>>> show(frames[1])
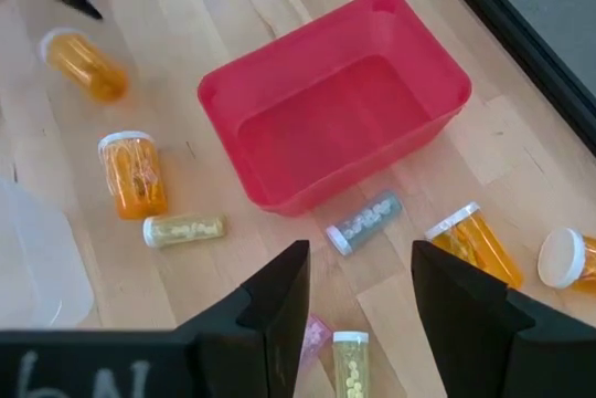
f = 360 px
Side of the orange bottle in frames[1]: left.
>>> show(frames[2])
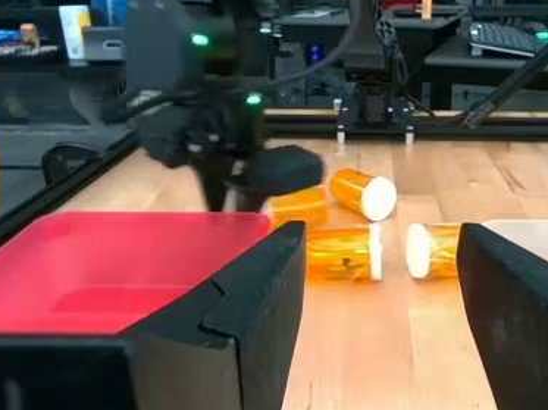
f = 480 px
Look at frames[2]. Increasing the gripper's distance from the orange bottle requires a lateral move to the left.
